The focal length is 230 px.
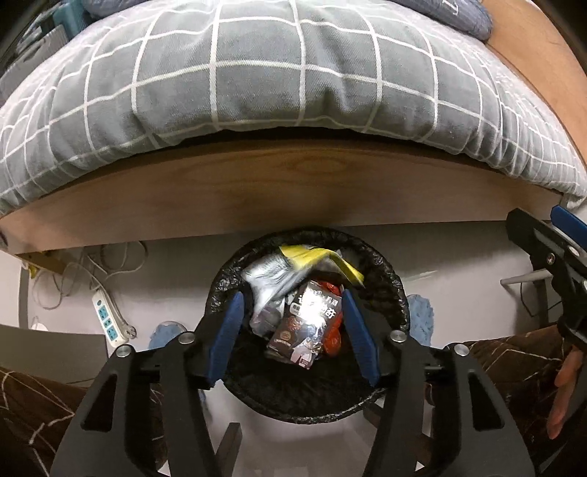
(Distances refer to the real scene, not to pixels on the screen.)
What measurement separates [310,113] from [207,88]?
0.199 feet

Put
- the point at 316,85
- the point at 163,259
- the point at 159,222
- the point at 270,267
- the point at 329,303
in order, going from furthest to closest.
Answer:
the point at 163,259 > the point at 329,303 > the point at 270,267 > the point at 159,222 > the point at 316,85

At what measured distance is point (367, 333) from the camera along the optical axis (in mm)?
86

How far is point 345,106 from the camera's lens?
0.372 feet

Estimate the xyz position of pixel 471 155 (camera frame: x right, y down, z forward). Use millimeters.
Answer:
(169, -81, 150)

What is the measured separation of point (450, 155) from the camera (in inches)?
7.09

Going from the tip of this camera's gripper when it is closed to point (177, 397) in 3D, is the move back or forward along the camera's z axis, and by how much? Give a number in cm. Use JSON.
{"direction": "back", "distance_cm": 8.3}

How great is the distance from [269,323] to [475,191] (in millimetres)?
421

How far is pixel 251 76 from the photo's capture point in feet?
0.31

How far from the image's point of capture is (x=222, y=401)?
0.45 meters

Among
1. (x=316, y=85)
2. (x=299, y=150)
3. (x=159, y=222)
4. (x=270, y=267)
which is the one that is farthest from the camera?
(x=270, y=267)

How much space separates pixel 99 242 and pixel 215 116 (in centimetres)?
34.4

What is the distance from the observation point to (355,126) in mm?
130

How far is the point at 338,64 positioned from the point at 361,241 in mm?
254

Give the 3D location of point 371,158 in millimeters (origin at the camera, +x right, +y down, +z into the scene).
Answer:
(72, -74, 185)

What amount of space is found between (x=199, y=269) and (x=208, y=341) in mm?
508

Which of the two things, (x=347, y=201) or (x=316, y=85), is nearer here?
(x=316, y=85)

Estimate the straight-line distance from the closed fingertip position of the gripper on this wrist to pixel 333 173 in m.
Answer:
0.13

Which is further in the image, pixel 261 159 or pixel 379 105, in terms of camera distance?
pixel 261 159

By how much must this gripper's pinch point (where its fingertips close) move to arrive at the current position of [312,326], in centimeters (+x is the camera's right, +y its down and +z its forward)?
(3.8, 12.3, 26.5)

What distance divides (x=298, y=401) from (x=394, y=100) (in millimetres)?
366

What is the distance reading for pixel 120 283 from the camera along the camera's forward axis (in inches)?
19.86

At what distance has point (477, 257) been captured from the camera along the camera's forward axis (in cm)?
62.0

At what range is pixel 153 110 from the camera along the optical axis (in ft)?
0.30

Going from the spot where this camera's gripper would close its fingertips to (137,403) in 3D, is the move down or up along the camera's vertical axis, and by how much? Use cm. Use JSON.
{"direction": "down", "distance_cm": 2.0}

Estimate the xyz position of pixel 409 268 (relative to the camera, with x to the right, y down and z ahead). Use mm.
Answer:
(341, 79, 585)

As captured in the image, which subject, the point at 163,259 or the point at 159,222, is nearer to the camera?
the point at 159,222
